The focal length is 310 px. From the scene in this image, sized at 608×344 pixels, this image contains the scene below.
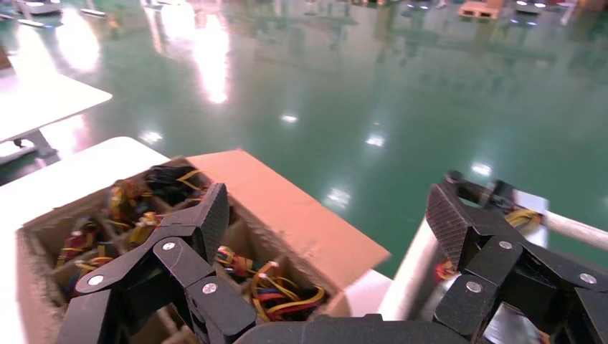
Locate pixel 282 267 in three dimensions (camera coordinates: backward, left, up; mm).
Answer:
(-415, 32, -122)

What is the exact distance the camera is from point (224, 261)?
40.8 centimetres

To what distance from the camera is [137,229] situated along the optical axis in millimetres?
439

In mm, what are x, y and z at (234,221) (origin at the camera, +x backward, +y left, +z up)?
(-491, 112, -73)

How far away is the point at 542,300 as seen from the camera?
9.3cm

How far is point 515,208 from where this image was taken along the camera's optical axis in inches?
12.82

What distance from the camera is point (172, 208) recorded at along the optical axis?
0.491 metres

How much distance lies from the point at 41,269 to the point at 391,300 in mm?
428

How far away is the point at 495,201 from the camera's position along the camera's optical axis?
0.331 meters

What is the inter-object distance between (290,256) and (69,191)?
2.459 feet

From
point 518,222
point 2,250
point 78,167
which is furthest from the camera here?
point 78,167

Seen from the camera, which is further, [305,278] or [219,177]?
[219,177]

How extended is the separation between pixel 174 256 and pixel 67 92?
5.401 ft

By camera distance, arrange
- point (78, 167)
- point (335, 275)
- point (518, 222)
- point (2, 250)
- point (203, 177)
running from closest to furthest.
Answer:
point (518, 222) → point (335, 275) → point (203, 177) → point (2, 250) → point (78, 167)

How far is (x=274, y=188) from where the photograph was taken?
55.4 cm

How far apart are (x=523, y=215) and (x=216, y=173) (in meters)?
0.452

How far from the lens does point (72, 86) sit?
140.0cm

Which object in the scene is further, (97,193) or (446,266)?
(97,193)

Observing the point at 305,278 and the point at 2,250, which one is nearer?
the point at 305,278

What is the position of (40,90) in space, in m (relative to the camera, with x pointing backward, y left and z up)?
(-1.349, 1.159, 0.370)

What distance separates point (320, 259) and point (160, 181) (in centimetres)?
28.3

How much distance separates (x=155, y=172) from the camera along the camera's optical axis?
1.645ft

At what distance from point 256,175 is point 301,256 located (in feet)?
0.711
